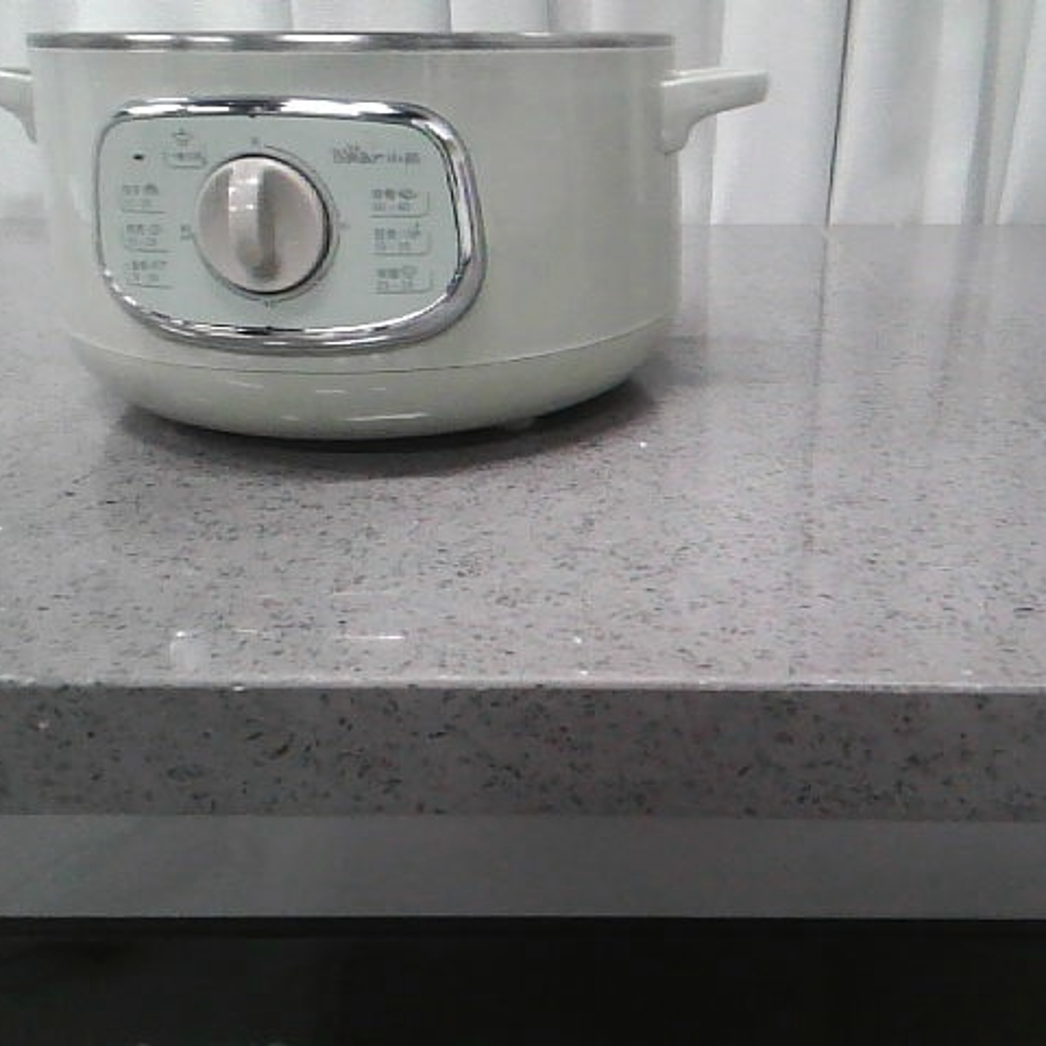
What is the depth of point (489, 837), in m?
0.293
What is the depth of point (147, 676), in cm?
25.3
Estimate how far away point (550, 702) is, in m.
0.253
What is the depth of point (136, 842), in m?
0.293
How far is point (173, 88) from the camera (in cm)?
31.9
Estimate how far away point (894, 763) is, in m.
0.258
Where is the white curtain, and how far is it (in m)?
(870, 114), 0.800 m
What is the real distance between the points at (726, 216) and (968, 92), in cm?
20.2
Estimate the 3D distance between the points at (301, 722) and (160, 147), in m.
0.182
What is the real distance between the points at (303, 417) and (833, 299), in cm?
59.6
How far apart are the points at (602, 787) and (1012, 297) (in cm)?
71.3
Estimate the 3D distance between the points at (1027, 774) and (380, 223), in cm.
23.4
